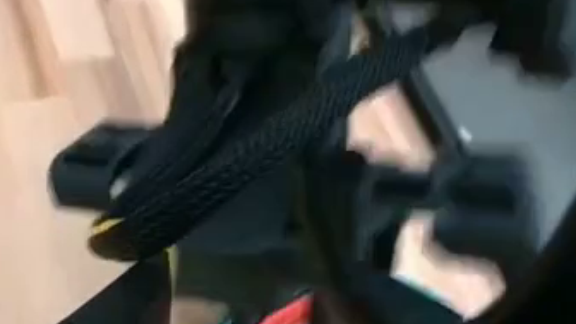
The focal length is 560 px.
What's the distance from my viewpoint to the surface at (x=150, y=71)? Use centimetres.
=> 39.4 cm
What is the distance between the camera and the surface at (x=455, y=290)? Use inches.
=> 17.6 in
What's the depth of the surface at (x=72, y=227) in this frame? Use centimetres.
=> 31.3 cm
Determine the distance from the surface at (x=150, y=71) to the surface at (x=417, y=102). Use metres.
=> 0.250 m
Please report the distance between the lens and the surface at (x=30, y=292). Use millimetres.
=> 285 mm
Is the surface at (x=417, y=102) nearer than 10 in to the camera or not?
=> no
